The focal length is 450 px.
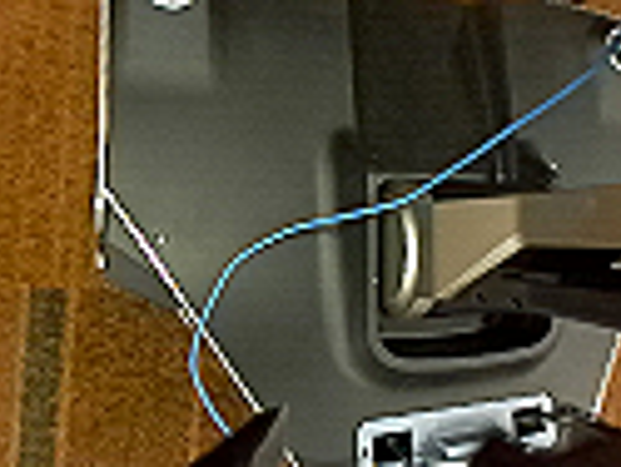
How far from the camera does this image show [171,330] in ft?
2.22

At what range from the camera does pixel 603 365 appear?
18.90 inches

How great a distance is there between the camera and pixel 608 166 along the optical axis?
521mm

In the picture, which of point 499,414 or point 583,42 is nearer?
point 499,414

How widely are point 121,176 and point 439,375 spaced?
338mm

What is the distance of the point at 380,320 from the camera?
428 millimetres

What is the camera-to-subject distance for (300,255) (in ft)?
1.34

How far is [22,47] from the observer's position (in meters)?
0.65

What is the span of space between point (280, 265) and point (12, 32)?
0.54 meters

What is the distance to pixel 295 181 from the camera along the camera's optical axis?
41.3cm

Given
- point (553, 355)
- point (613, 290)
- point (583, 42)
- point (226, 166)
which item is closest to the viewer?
point (613, 290)

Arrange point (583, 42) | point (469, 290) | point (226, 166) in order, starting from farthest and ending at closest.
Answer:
point (583, 42) > point (226, 166) > point (469, 290)

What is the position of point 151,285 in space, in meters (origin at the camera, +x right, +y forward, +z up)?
(-0.142, 0.419, -0.047)

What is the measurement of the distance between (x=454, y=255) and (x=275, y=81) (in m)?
0.23

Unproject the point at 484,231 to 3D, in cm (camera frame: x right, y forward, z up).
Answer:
(11.4, 28.7, 0.2)

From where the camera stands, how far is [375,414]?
413 mm

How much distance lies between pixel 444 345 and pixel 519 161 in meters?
0.23

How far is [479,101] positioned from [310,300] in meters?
0.31

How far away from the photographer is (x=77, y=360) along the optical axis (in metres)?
0.65

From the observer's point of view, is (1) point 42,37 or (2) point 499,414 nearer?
(2) point 499,414

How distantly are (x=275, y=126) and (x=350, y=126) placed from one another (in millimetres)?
71

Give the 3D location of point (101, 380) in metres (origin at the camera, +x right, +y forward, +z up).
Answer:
(-0.291, 0.658, -0.206)

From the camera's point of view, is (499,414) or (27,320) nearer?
(499,414)
